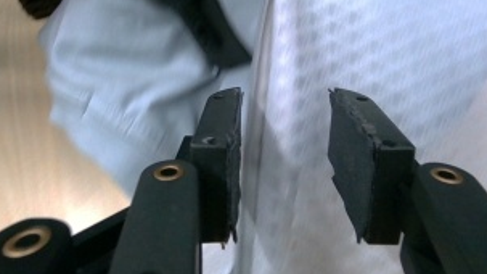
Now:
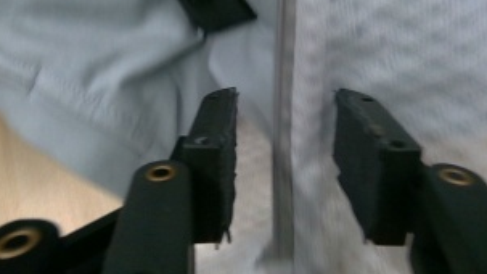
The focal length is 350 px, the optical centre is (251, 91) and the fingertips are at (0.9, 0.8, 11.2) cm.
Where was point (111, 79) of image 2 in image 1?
[143, 103]
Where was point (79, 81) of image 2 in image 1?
[119, 104]
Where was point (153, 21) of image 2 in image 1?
[178, 61]
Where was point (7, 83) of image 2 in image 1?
[68, 105]
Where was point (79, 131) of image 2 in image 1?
[116, 143]
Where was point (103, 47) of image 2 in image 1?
[139, 79]
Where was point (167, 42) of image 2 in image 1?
[188, 77]
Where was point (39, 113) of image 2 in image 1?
[89, 128]
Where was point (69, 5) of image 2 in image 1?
[116, 49]
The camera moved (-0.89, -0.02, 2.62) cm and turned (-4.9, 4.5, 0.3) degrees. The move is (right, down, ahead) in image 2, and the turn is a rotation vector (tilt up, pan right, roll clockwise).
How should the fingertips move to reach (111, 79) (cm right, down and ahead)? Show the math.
Same point in image 1: (143, 103)
Lens distortion: small
Without the rotation = (143, 103) rotated by (4.9, -4.5, -0.3) degrees = (112, 74)
Disparity in y = 74 - 79 = -5 px, too small to triangulate
Depth by eye ≈ 12.6 cm
Right of the camera = (x - centre x) · depth / focal length = (111 - 251) · 12.6 / 350 = -5.0 cm
Down from the camera = (y - centre y) · depth / focal length = (79 - 91) · 12.6 / 350 = -0.4 cm
Offset = (right, down, depth) - fingertips = (-5.0, -0.4, 12.6) - (0.9, 0.8, 11.2) = (-5.9, -1.2, 1.4) cm
Between the fingers? no
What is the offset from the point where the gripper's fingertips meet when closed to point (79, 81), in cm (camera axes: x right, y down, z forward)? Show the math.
Same point in image 1: (119, 104)
Lens distortion: small
Without the rotation = (119, 104) rotated by (4.9, -4.5, -0.3) degrees = (86, 75)
Disparity in x = 86 - 79 = 7 px, too small to triangulate
Depth by eye ≈ 12.4 cm
Right of the camera = (x - centre x) · depth / focal length = (79 - 251) · 12.4 / 350 = -6.1 cm
Down from the camera = (y - centre y) · depth / focal length = (81 - 91) · 12.4 / 350 = -0.4 cm
Offset = (right, down, depth) - fingertips = (-6.1, -0.4, 12.4) - (0.9, 0.8, 11.2) = (-7.0, -1.2, 1.2) cm
Between the fingers? no
